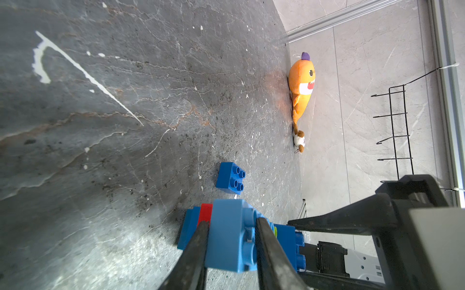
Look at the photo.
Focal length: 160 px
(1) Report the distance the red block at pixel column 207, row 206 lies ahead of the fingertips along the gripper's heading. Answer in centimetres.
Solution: 2.7 centimetres ahead.
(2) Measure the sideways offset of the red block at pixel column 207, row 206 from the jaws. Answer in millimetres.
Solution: My estimate is 19 millimetres left.
